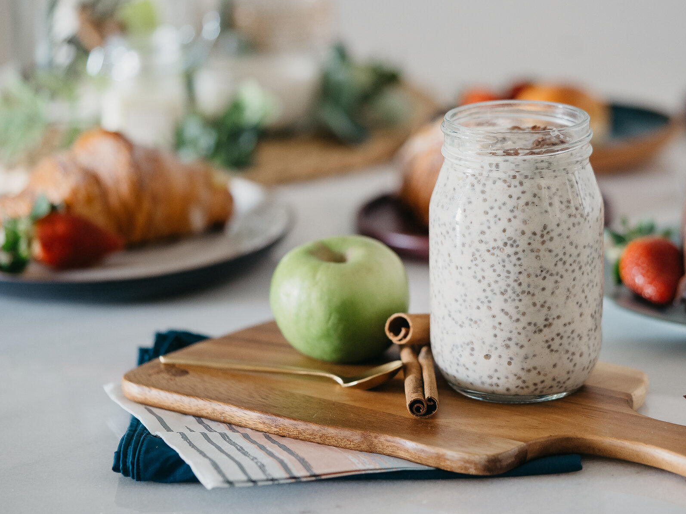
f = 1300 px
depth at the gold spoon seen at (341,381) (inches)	25.4
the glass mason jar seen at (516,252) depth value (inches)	23.5
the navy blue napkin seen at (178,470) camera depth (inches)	23.1
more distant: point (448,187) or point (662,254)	point (662,254)
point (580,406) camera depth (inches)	24.4
